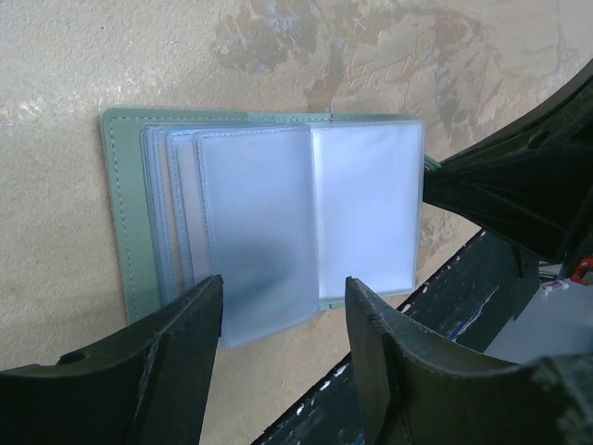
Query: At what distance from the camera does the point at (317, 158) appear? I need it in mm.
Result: Approximately 168 millimeters.
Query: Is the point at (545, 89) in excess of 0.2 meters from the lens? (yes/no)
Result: Yes.
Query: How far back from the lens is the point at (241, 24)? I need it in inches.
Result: Approximately 6 inches.
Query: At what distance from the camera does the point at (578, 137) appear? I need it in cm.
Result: Approximately 13 centimeters.
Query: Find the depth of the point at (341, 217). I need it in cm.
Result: Approximately 18 centimeters.
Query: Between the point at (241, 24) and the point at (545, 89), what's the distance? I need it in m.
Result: Approximately 0.34 meters.
